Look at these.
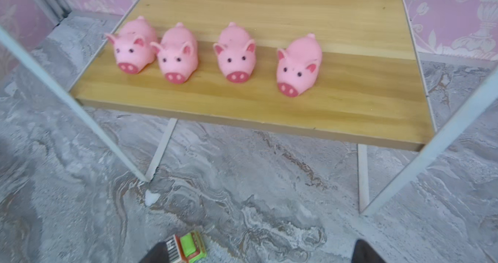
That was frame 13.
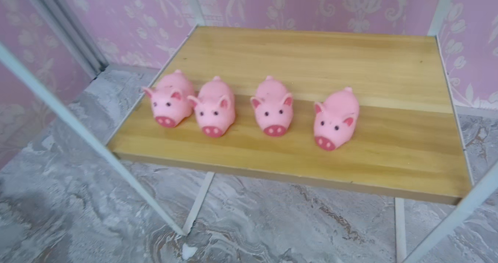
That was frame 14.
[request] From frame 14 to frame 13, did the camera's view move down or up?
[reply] down
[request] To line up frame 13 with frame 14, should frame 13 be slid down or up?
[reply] down
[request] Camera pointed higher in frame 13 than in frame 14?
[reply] no
